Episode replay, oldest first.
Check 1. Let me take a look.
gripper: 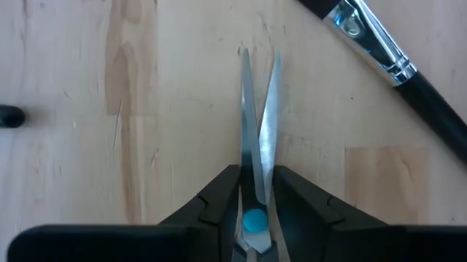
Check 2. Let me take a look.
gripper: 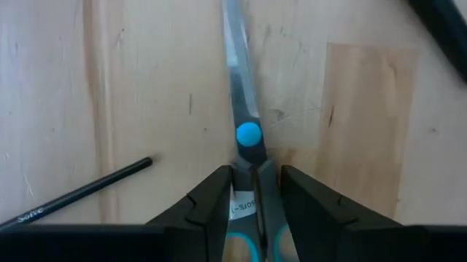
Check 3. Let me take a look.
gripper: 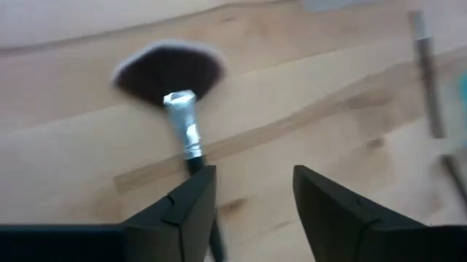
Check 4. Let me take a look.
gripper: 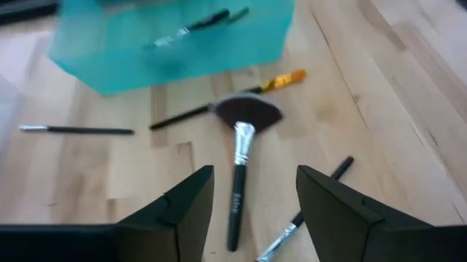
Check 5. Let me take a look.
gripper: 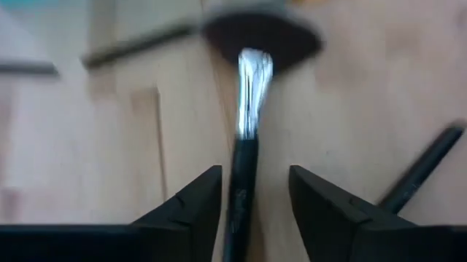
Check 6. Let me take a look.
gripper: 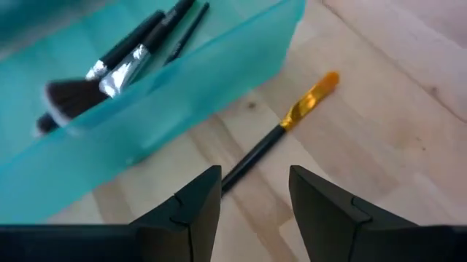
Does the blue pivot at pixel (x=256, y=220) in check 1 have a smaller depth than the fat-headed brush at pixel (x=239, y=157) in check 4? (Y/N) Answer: Y
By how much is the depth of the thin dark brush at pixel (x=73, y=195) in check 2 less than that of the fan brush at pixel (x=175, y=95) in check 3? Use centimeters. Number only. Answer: 5
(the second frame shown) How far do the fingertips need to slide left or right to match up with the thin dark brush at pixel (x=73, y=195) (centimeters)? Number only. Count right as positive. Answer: -8
